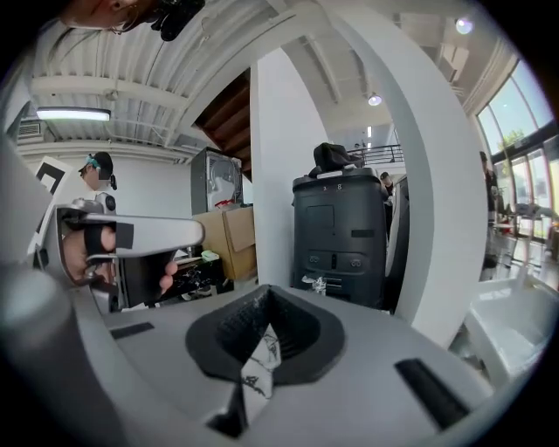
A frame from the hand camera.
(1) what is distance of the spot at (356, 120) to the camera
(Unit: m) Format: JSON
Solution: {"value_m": 3.63}
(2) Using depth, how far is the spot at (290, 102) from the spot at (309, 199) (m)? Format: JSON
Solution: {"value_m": 1.34}
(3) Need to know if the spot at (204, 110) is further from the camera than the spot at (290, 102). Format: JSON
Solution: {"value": true}
